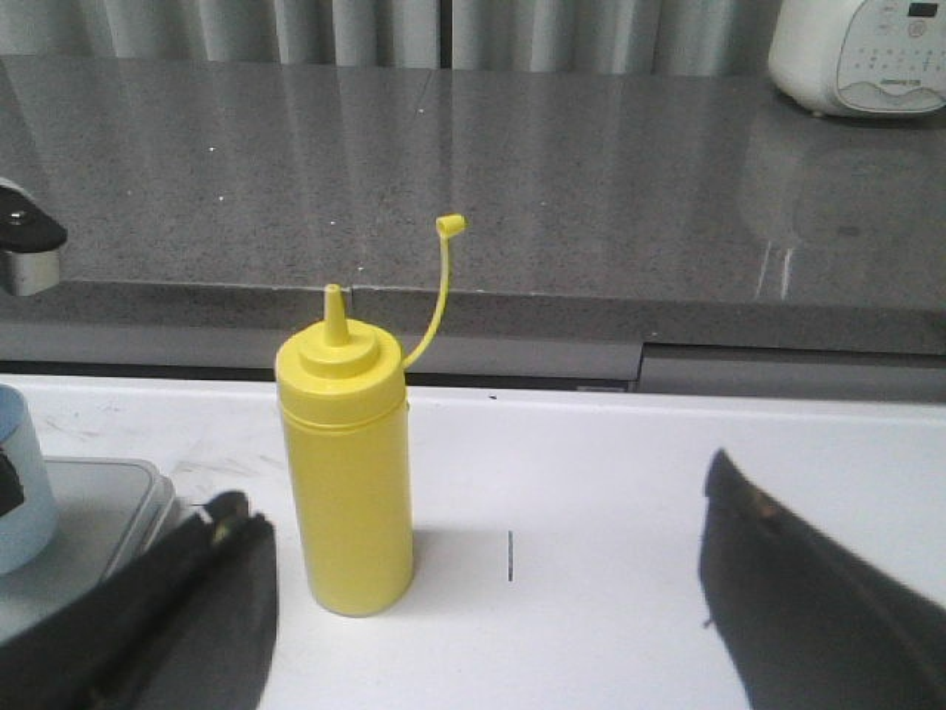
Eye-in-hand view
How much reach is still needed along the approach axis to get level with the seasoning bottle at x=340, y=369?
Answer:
8.2 inches
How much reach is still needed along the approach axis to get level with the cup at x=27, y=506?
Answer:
9.0 inches
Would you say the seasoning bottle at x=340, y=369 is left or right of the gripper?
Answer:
Left
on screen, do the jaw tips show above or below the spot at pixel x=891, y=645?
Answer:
Above
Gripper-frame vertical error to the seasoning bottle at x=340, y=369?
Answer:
Down 2.3 inches
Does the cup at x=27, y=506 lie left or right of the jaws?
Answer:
Left
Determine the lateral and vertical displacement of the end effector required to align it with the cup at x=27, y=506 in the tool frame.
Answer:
Left 9.2 inches and down 5.7 inches
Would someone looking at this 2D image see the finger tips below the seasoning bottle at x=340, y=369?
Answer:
Yes
